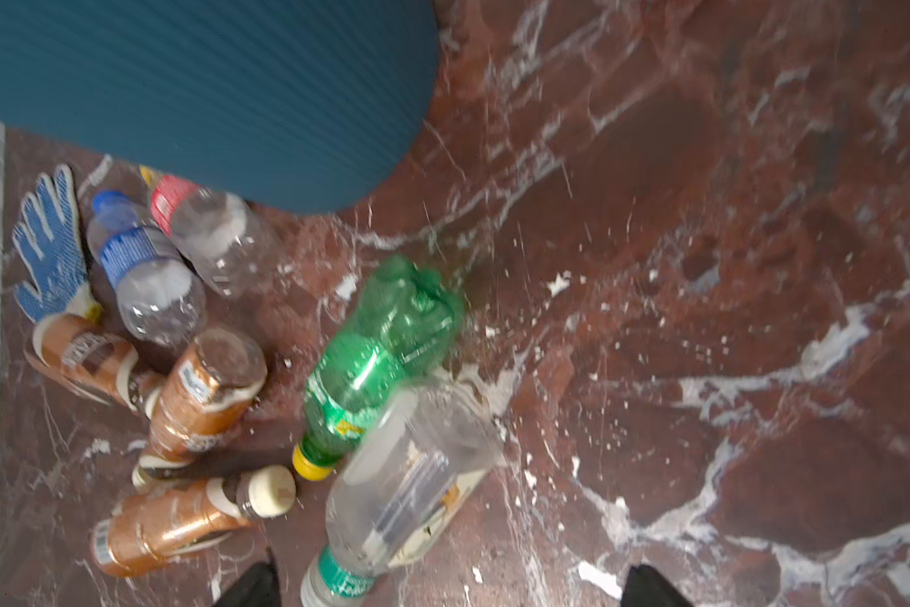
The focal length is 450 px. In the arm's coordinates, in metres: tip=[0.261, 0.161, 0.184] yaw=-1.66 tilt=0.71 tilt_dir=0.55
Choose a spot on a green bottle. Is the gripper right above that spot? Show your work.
Green bottle: pixel (376, 356)
Where the gripper would land: (582, 450)
Error right in the picture: about -0.100 m
Error up in the picture: about 0.050 m
Picture right, in the arm's axes = (cos(yaw), sin(yaw)) = (cos(-1.66), sin(-1.66)) = (-0.089, -0.996)
Picture up, in the arm's axes = (-sin(yaw), cos(yaw)) = (0.996, -0.089)
Move = error right * picture right + error up * picture up = -0.100 * (-0.089, -0.996) + 0.050 * (0.996, -0.089) = (0.059, 0.095) m
Goal = tip + move = (0.261, 0.161) + (0.059, 0.095) = (0.320, 0.256) m
Length of the move = sqrt(0.059^2 + 0.095^2) = 0.112 m
Lined up (within 0.02 m)? 0.112 >= 0.02, so no
